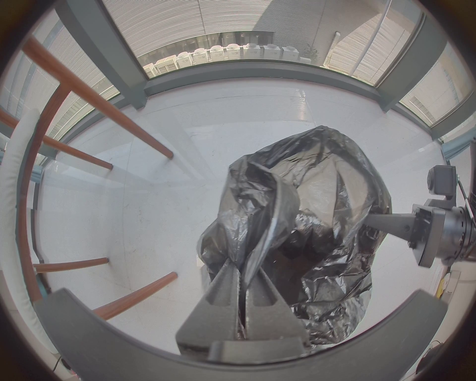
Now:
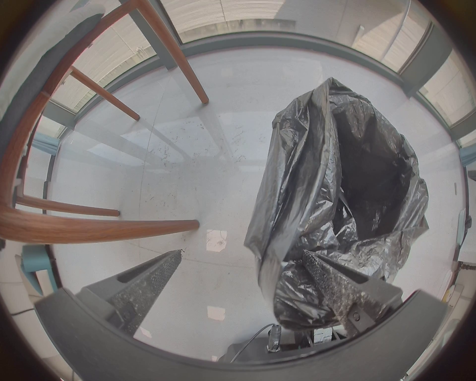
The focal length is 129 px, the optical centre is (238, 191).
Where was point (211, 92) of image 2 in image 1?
[176, 142]
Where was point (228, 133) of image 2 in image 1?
[193, 191]
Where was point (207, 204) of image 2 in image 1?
[182, 258]
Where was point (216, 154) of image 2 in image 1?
[184, 213]
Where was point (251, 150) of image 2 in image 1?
[215, 208]
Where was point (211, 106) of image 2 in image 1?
[176, 160]
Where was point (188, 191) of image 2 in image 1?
[164, 247]
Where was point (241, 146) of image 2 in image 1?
[206, 205]
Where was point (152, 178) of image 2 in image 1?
[131, 232]
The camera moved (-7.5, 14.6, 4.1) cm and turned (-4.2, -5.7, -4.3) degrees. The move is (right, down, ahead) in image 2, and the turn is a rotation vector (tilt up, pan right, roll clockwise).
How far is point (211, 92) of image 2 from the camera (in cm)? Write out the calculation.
In image 1: (176, 142)
Lens distortion: too large to triangulate
Depth by eye ~ 42.5 cm
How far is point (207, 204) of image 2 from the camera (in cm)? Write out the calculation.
In image 1: (182, 258)
Lens distortion: too large to triangulate
Depth by eye ~ 37.8 cm
